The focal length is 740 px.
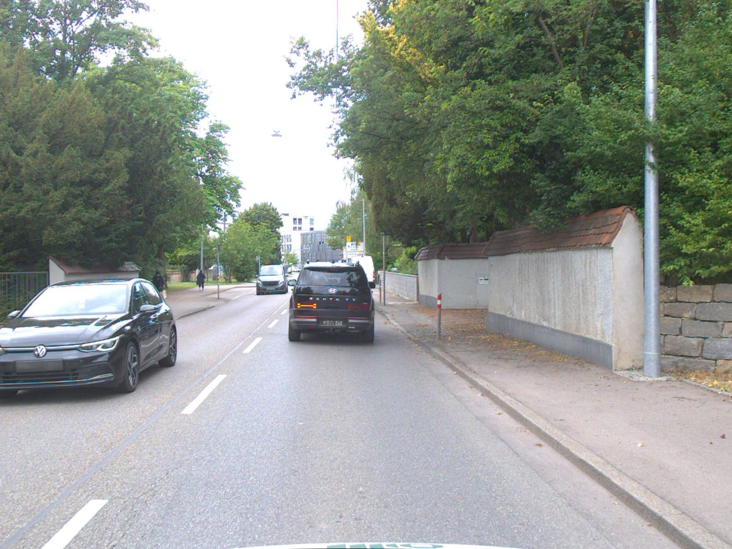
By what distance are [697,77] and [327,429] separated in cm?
669

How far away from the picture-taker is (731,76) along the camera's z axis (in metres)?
9.45

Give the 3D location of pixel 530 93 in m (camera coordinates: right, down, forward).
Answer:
(2.59, -2.72, 11.67)

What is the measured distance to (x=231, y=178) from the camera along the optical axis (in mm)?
59052

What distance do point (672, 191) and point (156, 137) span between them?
20312 mm

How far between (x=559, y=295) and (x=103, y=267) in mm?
19368

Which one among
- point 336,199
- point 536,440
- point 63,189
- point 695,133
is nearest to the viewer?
point 536,440

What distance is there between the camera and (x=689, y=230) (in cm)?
1016

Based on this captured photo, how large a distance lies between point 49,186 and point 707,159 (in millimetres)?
18897

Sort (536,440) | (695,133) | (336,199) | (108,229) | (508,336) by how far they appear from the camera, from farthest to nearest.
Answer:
(336,199)
(108,229)
(508,336)
(695,133)
(536,440)

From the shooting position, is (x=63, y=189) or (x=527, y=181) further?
(x=63, y=189)

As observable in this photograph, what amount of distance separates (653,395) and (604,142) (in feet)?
11.5

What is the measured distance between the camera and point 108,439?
6676 millimetres

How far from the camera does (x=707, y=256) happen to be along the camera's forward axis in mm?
9978

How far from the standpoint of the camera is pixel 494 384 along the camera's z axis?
965cm

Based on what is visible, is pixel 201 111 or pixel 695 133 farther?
pixel 201 111

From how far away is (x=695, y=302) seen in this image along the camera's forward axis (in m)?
10.1

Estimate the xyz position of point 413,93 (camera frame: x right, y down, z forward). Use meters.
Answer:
(0.80, -2.90, 12.44)

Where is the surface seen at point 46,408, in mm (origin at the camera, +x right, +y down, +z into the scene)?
(-3721, 1491, 8517)

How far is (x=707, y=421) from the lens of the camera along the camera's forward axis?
280 inches

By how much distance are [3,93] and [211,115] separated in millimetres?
38278

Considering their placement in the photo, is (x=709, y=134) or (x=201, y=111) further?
(x=201, y=111)

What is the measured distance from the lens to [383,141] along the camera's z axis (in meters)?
16.0
